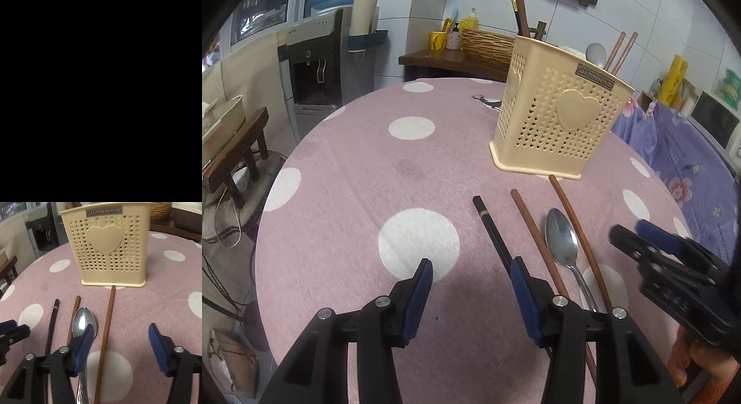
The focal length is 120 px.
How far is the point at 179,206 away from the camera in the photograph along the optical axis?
38.8 cm

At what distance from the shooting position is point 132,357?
144 millimetres

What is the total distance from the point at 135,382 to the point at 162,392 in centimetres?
3.6

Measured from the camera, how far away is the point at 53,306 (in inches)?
8.84

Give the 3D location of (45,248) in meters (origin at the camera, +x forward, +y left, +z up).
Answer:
(0.960, 0.530, 0.478)

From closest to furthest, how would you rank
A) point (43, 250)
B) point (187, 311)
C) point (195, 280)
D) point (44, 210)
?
point (187, 311) < point (195, 280) < point (44, 210) < point (43, 250)

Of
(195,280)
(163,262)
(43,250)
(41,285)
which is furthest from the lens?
(43,250)

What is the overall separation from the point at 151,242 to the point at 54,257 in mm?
353

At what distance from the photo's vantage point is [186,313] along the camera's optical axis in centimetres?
16.6

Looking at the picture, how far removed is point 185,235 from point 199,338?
2.136 feet

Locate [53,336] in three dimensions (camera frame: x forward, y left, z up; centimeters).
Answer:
(18.7, 8.0, -5.5)

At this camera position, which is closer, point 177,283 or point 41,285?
point 177,283

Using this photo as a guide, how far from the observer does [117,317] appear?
0.191 m

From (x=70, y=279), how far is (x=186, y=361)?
27.7 cm

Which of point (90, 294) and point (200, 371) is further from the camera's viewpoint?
point (90, 294)

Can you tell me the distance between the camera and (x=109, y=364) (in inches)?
5.63

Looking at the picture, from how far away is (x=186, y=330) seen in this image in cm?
14.8

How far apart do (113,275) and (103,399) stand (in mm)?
202

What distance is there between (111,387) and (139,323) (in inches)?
3.98

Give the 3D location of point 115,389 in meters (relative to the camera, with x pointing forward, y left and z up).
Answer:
(0.120, -0.012, -0.104)

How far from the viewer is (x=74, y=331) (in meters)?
0.175

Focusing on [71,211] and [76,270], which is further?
[76,270]

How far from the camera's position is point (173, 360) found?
0.208 ft
